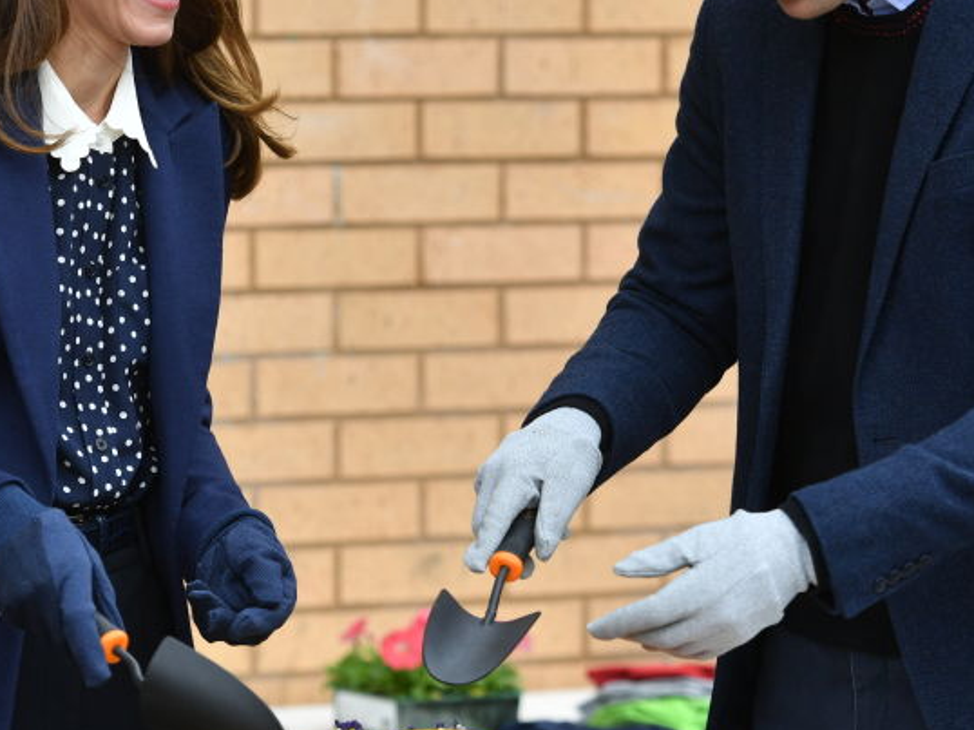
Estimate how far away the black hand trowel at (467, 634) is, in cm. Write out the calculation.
Opposite edges: (533, 508), (436, 681)
True size ≈ 17.1 cm
Size in the image = sqrt((533 - 436)^2 + (681 - 508)^2) = 198 px
Focal length ≈ 5310 px
Depth = focal length * true size / size in the image = 5310 * 17.1 / 198 = 458.6 cm
